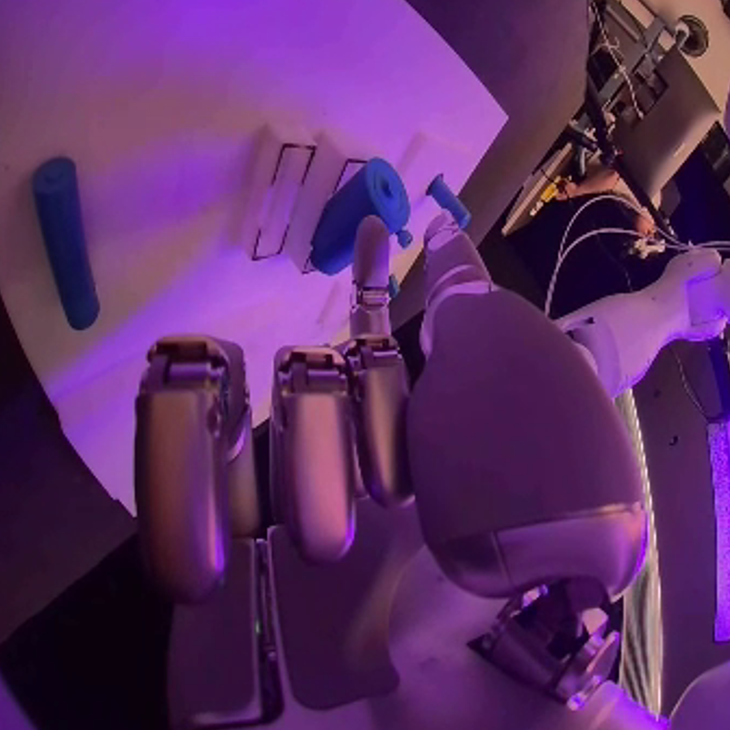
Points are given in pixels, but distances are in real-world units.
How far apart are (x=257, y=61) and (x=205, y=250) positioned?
7.4 centimetres

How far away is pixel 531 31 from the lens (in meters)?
0.149

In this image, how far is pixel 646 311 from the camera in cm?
26.5

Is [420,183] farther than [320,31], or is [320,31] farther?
[420,183]

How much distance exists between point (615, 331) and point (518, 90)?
25.1 centimetres

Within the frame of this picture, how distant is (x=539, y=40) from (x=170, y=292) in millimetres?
329

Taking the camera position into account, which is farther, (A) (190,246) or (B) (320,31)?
(A) (190,246)

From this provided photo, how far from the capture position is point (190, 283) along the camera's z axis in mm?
133

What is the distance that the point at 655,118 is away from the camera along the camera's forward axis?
64.9 centimetres

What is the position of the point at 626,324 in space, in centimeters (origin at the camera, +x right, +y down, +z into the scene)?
(31.7, -3.0, 26.0)

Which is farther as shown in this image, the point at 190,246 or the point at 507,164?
the point at 507,164

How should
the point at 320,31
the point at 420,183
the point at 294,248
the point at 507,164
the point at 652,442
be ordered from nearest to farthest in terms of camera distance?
the point at 320,31
the point at 294,248
the point at 420,183
the point at 507,164
the point at 652,442

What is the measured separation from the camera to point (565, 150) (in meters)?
1.177

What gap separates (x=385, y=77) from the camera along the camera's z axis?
11.7 cm

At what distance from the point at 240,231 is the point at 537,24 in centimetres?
26.9

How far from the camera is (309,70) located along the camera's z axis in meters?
0.092

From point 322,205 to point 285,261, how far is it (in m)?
0.052

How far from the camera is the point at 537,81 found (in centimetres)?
22.3

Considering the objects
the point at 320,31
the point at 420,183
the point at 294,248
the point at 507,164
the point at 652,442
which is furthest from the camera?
the point at 652,442

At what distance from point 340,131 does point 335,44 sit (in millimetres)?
40

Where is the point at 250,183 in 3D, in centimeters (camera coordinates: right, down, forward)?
(-5.4, -6.3, 11.7)

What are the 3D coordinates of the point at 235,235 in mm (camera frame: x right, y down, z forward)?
(-66, -50, 134)

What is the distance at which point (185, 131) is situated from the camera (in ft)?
0.258
